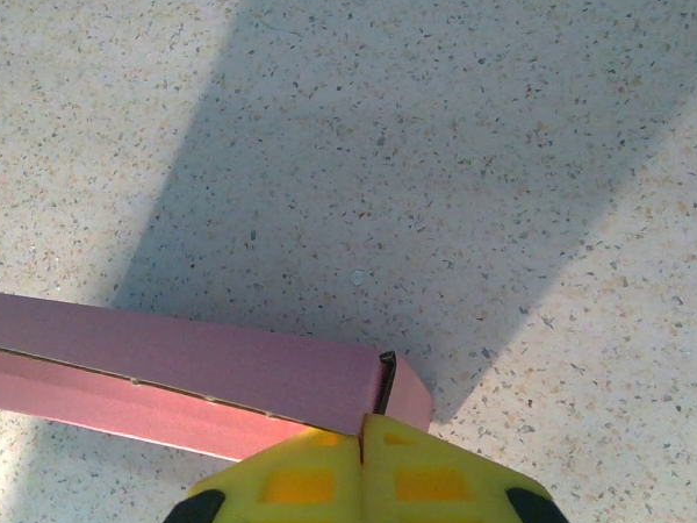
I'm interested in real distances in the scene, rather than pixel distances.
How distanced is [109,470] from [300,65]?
0.257 metres

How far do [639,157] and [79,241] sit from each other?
313 mm

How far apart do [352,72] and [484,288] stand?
0.439 ft

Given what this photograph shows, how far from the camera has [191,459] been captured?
24.9 centimetres

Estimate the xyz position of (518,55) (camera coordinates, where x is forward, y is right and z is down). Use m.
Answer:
(0.222, 0.083, -0.101)

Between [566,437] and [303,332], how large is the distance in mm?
134

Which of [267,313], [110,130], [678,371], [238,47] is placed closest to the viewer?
[678,371]

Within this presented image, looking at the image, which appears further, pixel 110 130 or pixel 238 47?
pixel 110 130

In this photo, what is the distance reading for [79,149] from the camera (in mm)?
293

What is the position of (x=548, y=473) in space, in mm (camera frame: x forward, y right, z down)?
(200, 90, 96)

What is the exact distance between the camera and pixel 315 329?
237 millimetres

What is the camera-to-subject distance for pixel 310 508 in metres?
0.059

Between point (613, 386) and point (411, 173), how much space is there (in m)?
0.136

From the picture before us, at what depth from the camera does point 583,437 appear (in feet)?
0.648

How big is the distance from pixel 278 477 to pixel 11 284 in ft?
1.017

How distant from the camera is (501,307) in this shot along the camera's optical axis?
21.3 centimetres

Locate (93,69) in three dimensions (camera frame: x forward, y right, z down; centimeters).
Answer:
(29.6, -16.4, -12.4)

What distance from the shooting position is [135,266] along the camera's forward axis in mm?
272

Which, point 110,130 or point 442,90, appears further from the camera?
point 110,130

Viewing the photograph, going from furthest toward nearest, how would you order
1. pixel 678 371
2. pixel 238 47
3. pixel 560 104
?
pixel 238 47, pixel 560 104, pixel 678 371

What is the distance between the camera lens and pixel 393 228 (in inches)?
9.09

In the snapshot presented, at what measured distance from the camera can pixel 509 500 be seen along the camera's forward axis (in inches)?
2.33

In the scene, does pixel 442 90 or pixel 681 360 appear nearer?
pixel 681 360
